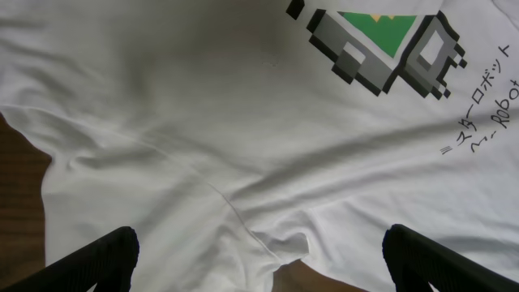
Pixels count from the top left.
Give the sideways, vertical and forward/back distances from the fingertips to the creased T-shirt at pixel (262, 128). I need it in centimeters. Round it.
right by 0 cm, then up by 0 cm, then forward by 10 cm
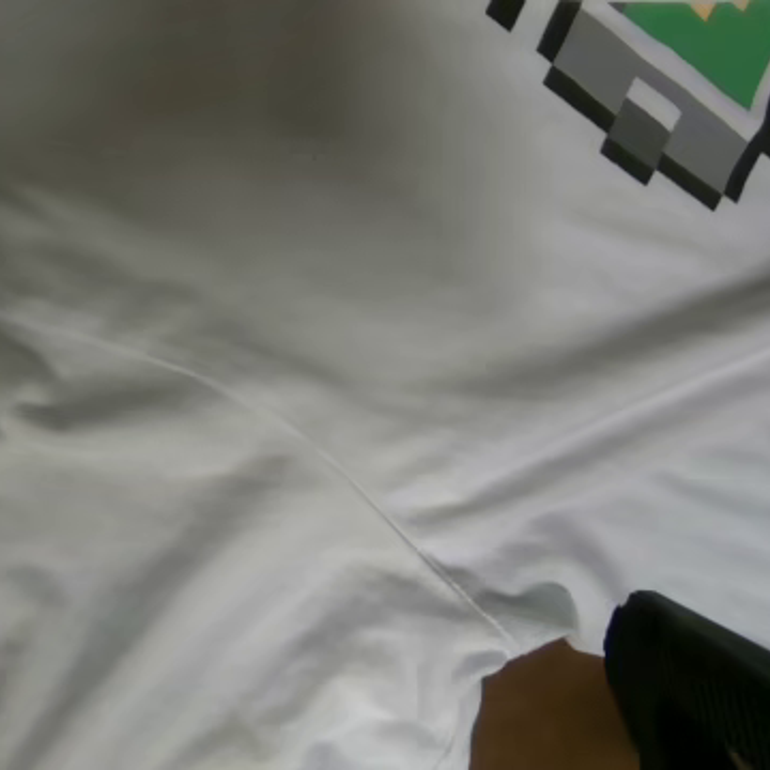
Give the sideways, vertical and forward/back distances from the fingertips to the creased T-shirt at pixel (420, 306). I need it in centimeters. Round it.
right by 4 cm, then up by 1 cm, then forward by 11 cm
